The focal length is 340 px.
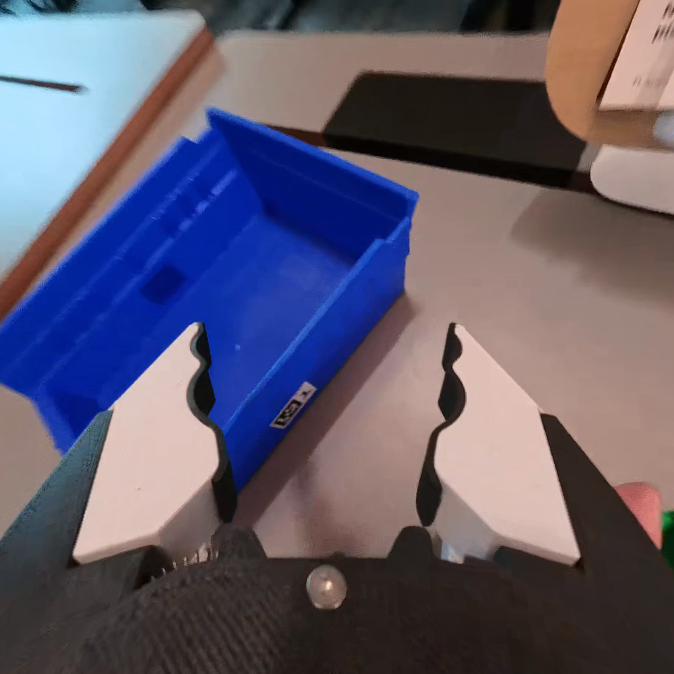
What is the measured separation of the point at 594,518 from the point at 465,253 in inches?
10.09

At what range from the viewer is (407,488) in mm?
234

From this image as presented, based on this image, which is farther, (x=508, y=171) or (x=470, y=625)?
(x=508, y=171)

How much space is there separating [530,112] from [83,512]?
0.42 m

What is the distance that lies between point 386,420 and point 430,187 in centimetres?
21.9

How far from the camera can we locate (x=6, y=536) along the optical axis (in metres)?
0.06

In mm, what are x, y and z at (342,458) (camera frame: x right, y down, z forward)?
(4, 93, 253)

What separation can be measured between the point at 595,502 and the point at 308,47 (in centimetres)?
57.6

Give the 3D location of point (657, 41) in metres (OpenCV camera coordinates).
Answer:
(0.143, -0.131, 0.163)

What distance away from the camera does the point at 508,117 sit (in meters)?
0.33

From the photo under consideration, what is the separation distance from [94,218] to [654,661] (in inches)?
22.87

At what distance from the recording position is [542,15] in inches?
42.47

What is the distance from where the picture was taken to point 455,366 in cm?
10.2

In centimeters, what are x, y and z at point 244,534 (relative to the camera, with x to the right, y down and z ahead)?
(-1.6, 3.5, 5.7)

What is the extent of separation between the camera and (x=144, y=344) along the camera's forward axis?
34.2 centimetres

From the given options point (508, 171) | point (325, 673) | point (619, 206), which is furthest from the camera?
point (508, 171)

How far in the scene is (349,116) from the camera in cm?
39.0

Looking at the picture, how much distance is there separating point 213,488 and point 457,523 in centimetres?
4.9

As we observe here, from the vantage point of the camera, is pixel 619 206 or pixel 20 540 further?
pixel 619 206

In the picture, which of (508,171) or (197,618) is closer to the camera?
(197,618)

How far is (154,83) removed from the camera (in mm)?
486

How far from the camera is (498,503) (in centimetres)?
6.4

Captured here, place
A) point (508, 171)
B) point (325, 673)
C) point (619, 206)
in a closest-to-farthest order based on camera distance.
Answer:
point (325, 673)
point (619, 206)
point (508, 171)
